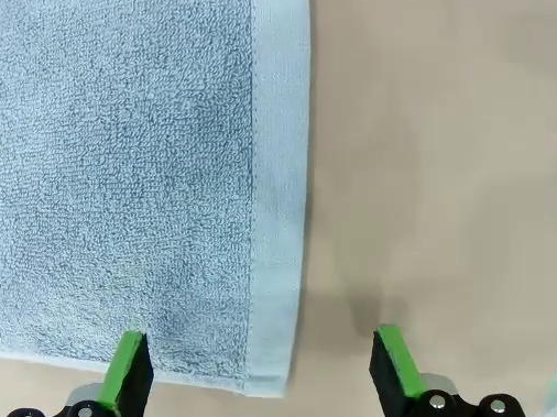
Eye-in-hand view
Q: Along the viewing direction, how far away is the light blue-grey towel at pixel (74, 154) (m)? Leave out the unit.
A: 0.132
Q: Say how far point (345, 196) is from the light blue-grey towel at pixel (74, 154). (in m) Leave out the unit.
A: 0.099
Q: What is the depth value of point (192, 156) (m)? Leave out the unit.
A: 0.133
